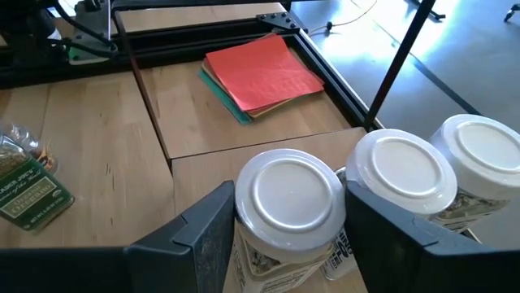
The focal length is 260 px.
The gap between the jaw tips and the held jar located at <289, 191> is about 0.7 centimeters.
